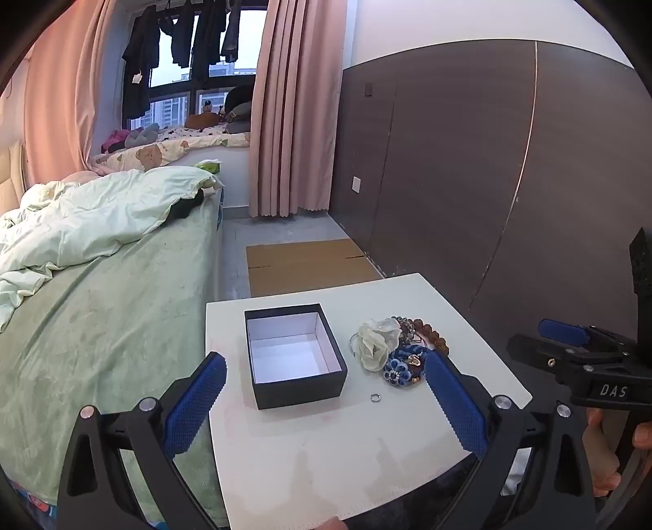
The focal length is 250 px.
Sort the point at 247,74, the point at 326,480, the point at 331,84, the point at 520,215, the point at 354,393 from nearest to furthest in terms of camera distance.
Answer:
the point at 326,480
the point at 354,393
the point at 520,215
the point at 331,84
the point at 247,74

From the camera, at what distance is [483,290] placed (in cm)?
73.2

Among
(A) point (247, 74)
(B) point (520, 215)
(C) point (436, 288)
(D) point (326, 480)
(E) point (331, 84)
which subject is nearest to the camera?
(D) point (326, 480)

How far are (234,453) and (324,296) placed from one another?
0.310 metres

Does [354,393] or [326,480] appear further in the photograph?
[354,393]

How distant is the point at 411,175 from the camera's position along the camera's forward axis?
101.6cm

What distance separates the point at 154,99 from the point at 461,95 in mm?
2752

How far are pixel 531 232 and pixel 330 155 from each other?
1484 mm

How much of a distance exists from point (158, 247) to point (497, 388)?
0.797 m

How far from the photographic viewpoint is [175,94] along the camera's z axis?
169.0cm

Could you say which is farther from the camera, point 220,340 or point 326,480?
point 220,340

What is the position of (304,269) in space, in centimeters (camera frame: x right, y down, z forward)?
(-11.4, -5.1, 133.5)

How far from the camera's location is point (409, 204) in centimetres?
106.0

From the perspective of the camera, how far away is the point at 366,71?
112.2 cm

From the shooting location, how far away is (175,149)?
134.5 cm

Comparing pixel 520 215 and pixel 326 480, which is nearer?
pixel 326 480

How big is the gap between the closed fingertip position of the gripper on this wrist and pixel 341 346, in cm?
24.7

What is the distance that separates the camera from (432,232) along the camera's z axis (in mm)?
952

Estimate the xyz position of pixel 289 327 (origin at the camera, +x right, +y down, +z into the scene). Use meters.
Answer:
(-0.053, 0.069, 0.356)

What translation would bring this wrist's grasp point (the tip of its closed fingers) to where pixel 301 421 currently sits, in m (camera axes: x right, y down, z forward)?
(-0.028, 0.133, 0.130)

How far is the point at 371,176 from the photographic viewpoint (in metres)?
1.321

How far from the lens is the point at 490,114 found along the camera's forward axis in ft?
1.813

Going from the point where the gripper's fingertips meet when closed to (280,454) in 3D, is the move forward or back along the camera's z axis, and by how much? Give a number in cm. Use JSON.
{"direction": "forward", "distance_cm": 9.2}

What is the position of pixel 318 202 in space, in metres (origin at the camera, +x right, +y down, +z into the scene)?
(-0.061, -0.592, 1.883)

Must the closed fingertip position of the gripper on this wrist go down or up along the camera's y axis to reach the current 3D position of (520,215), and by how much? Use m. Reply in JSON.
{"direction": "up", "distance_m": 0.222}

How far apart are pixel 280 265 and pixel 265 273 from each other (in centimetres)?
10.4

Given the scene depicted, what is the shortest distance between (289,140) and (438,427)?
1.692m
